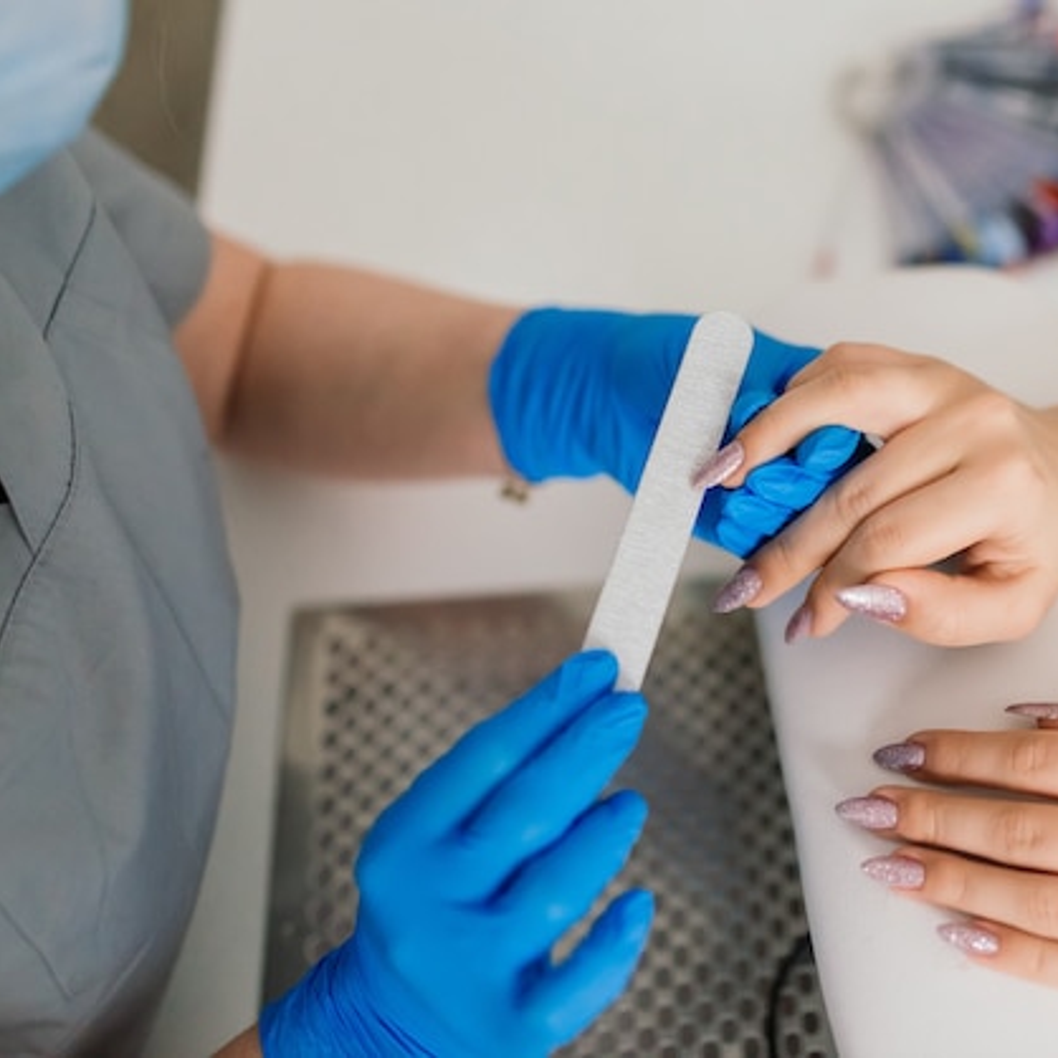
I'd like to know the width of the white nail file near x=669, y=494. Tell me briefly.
Probably around 0.021 m.
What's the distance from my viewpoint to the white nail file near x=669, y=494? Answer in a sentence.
I'd estimate 0.721 m.
